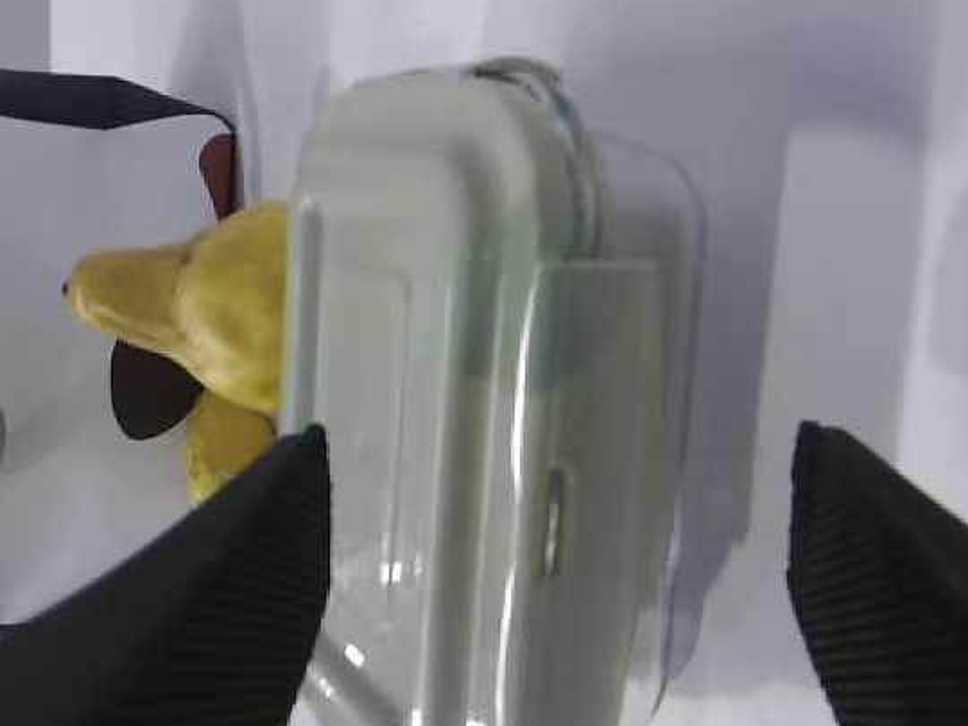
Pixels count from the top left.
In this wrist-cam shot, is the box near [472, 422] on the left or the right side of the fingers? left
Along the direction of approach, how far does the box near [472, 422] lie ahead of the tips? 25 millimeters
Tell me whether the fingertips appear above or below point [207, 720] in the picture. above
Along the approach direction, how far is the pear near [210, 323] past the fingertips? 137 millimeters
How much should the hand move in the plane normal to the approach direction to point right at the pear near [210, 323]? 99 millimeters to the left and 41 millimeters down
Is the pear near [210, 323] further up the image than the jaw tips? yes
